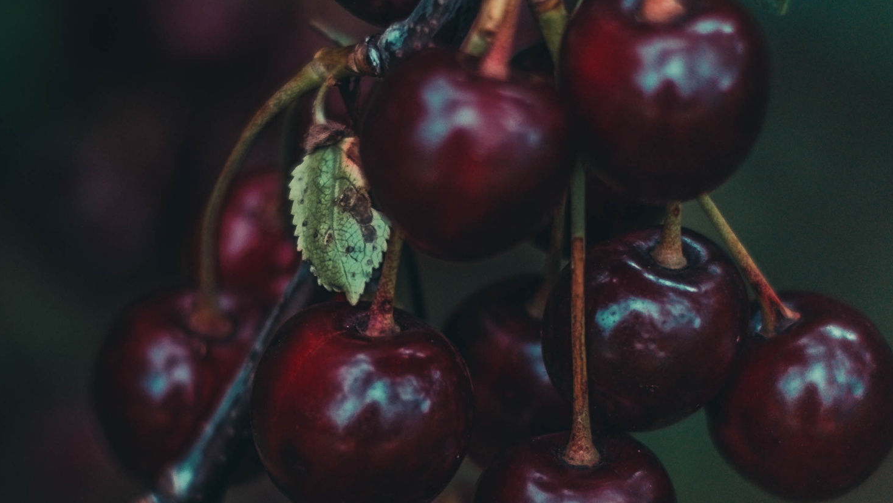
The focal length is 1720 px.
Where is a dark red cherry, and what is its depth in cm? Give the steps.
Position in the image: (361, 415)
Edge pixels: (268, 349), (449, 480)
Apparent size = √((449 - 268)² + (480 - 349)²) = 223 px
Actual size ≈ 2.2 cm
Distance = focal length × actual size / apparent size = 1720 × 2.2 / 223 = 17.0 cm
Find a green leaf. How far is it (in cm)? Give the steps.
Position in the image: (338, 218)
Edge pixels: (322, 146), (353, 302)
Apparent size = √((353 - 322)² + (302 - 146)²) = 159 px
Actual size ≈ 1.6 cm
Distance = focal length × actual size / apparent size = 1720 × 1.6 / 159 = 17.3 cm
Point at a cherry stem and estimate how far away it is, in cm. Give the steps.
Position in the image: (579, 332)
Edge pixels: (579, 160), (582, 466)
Apparent size = √((582 - 579)² + (466 - 160)²) = 306 px
Actual size ≈ 3.0 cm
Distance = focal length × actual size / apparent size = 1720 × 3.0 / 306 = 16.9 cm
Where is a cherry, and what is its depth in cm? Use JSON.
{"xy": [666, 89], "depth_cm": 14.5}
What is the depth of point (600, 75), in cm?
14.7
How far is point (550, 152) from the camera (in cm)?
14.7
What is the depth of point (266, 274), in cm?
23.0
